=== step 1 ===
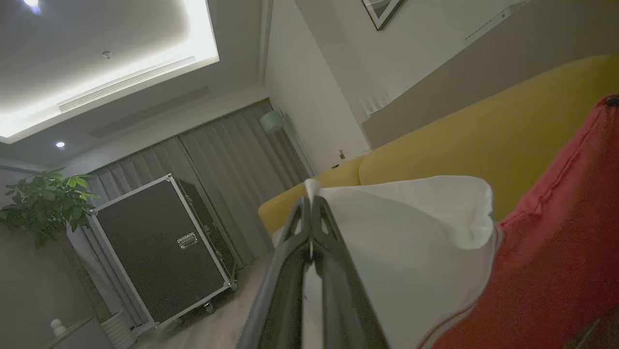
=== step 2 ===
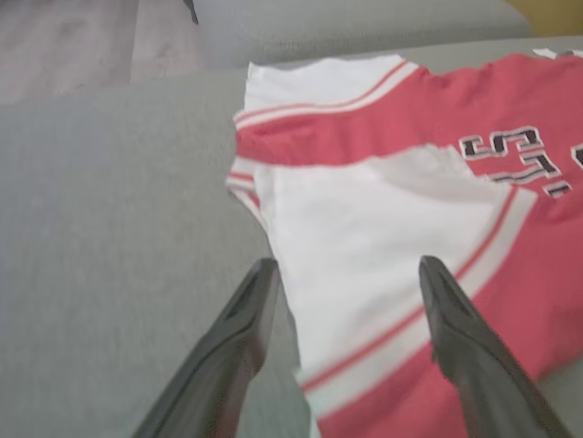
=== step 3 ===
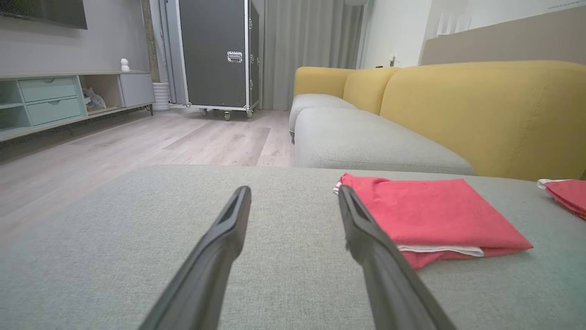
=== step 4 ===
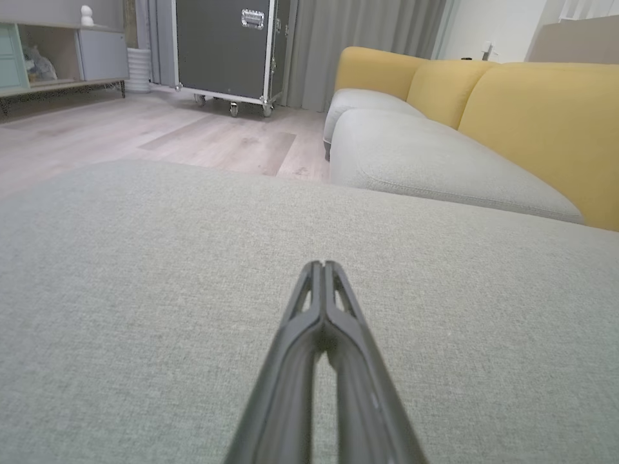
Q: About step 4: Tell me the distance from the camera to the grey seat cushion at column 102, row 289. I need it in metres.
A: 0.22
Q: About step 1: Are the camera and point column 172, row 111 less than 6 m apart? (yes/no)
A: yes
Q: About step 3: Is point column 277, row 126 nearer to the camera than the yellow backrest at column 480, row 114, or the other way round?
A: yellow backrest at column 480, row 114
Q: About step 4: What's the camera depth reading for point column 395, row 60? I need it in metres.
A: 2.53
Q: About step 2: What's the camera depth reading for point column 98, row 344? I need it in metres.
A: 0.16
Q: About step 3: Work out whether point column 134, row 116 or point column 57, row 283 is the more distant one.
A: point column 134, row 116
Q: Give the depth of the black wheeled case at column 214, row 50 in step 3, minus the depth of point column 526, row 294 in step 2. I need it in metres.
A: 2.17
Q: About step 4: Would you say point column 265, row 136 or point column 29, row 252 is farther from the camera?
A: point column 265, row 136
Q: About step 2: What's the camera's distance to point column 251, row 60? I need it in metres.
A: 0.56
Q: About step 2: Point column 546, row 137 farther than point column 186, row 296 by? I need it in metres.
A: 0.06
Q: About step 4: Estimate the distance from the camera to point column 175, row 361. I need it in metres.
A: 0.18
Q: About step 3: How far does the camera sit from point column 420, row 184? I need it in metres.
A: 0.33
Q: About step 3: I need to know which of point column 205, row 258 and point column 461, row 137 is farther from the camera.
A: point column 461, row 137
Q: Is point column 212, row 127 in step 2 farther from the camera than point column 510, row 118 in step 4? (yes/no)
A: no
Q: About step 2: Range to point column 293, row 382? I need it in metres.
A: 0.14
